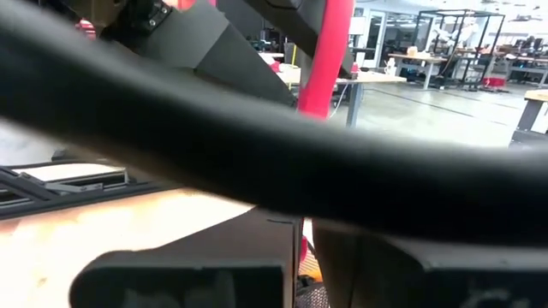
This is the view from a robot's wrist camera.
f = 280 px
Prompt: Report the depth value at the spot at pixel (358, 266). Roughly is fine.
Response: Roughly 65mm.

Prompt: Does the spot at pixel (203, 71) appear closer to the camera than the spot at pixel (466, 14) in this picture?
Response: yes

Prompt: I want to know how far the spot at pixel (403, 52) is from the camera. Roughly is fine.
Response: About 4196mm from the camera.

Prompt: i need the depth for the spot at pixel (103, 31)
Roughly is fine.
Response: Looks like 129mm.

Prompt: Can you tell if the spot at pixel (147, 47) is more than 78mm away from the camera?
Response: yes

Prompt: Report the depth value at the spot at pixel (32, 251). Roughly is fine.
Response: Close to 341mm.

Prompt: Not the pixel distance, the real one: how far is the spot at pixel (147, 47) from the spot at pixel (32, 251)? Roughly is fine.
Response: About 369mm, straight-line.

Prompt: Q: distance between the spot at pixel (203, 71) and the spot at pixel (358, 266)? Roughly is fine.
Response: Just about 101mm.

